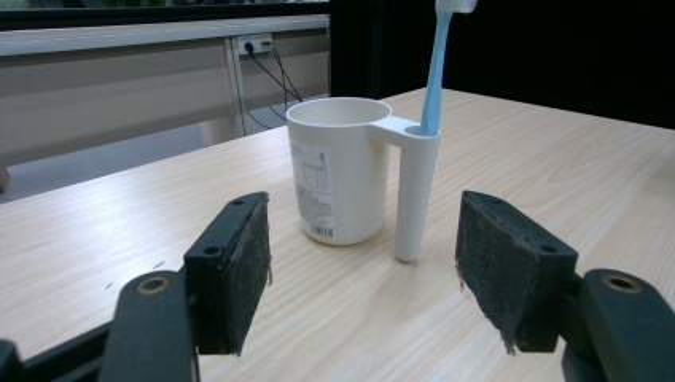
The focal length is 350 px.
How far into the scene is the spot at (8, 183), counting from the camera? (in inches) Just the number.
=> 49.6
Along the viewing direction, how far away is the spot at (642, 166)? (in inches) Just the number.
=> 14.9
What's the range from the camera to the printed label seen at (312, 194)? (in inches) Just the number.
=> 9.5
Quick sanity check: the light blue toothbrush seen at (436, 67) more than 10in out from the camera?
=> No.
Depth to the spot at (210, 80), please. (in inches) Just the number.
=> 60.2
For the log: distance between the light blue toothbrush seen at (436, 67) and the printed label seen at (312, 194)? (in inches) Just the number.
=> 4.5
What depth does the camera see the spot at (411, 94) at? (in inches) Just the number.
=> 26.7
